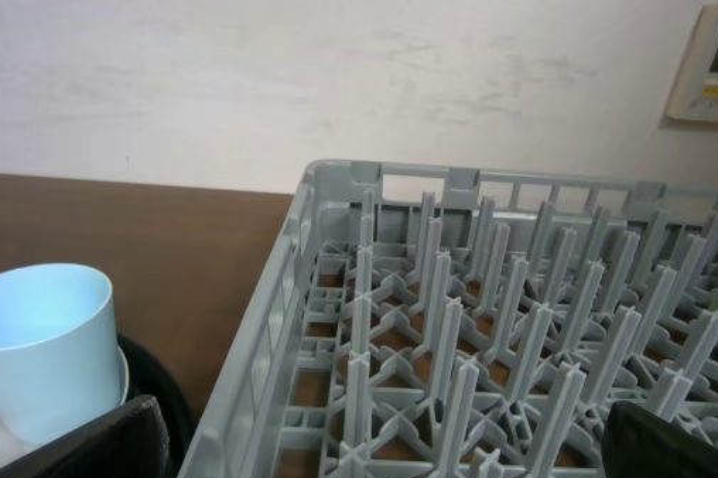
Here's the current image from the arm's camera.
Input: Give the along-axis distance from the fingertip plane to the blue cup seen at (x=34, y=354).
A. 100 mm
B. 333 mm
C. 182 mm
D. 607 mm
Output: A
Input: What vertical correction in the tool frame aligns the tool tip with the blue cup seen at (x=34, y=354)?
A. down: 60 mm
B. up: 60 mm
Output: A
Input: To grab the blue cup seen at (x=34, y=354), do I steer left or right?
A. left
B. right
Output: A
